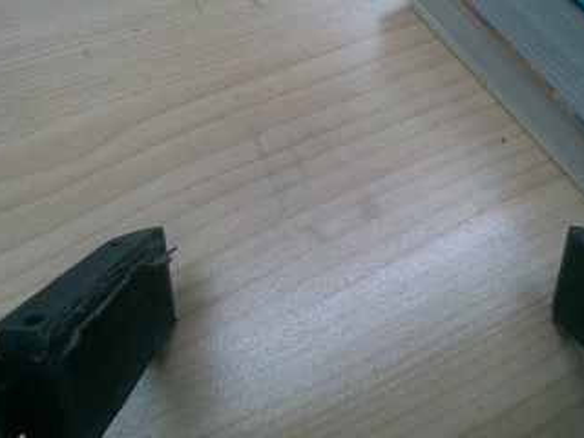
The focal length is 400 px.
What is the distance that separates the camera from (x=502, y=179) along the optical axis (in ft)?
0.361

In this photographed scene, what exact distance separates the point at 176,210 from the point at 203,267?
0.019 m

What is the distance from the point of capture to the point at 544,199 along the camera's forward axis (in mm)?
107

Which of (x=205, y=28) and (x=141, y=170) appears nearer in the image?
(x=141, y=170)

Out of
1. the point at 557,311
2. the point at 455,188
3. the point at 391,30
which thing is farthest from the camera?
the point at 391,30

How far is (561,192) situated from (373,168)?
0.177 feet

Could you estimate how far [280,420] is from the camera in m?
0.089

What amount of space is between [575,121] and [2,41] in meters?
0.189

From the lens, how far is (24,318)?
5.8 cm

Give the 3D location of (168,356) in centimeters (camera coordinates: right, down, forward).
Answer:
(-2.9, 3.3, 9.7)

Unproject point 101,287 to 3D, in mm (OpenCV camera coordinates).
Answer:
(-31, 11, 66)

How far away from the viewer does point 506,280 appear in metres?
0.098

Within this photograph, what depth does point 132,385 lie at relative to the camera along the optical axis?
0.074m

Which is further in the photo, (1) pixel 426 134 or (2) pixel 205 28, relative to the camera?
(2) pixel 205 28

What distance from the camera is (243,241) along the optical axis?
0.108 m

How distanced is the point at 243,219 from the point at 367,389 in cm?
5.4

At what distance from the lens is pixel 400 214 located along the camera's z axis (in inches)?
4.25

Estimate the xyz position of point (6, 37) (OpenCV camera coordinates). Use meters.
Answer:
(-0.102, -0.065, 0.149)

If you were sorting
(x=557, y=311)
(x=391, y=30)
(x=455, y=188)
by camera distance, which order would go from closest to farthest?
(x=557, y=311) → (x=455, y=188) → (x=391, y=30)

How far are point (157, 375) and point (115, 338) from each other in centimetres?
3.0

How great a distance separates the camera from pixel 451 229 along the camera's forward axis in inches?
4.13

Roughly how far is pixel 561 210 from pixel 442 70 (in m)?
0.059
